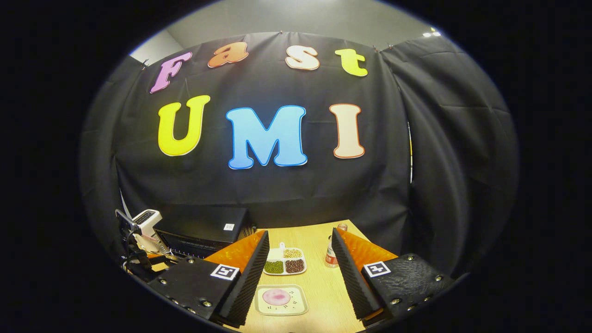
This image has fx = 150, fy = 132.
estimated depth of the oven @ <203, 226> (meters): 0.366
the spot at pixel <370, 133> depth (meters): 0.620
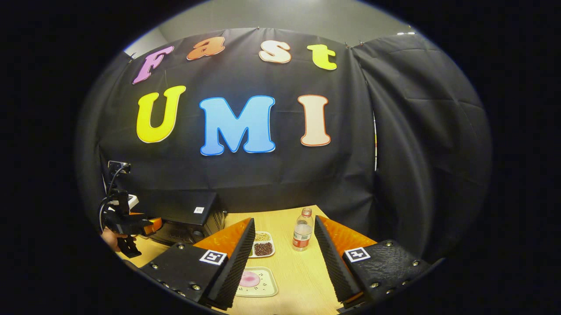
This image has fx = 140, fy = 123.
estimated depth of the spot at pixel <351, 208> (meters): 0.707
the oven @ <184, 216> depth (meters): 0.314
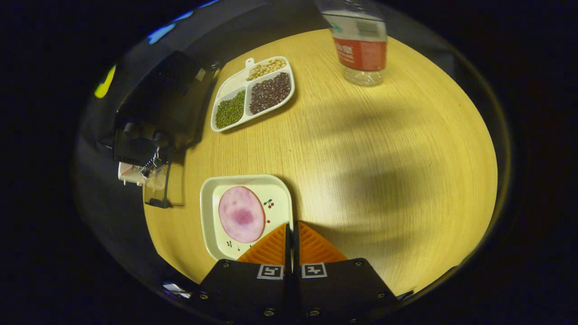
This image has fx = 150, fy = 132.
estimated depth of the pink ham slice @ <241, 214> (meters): 0.162
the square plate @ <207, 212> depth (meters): 0.181
